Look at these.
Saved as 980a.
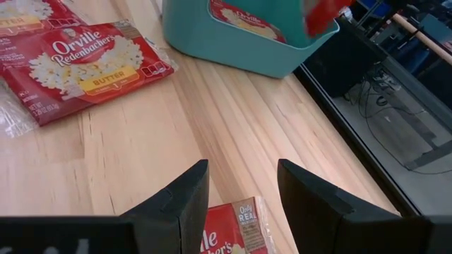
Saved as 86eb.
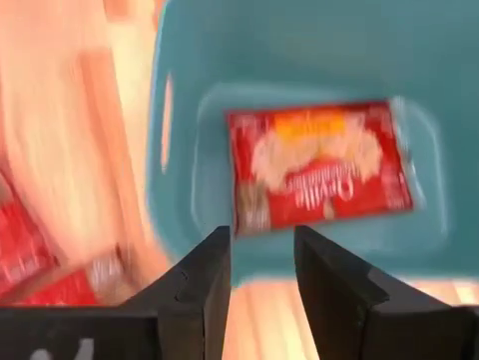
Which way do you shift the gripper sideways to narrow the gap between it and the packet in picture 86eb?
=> right
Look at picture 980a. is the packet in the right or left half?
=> left
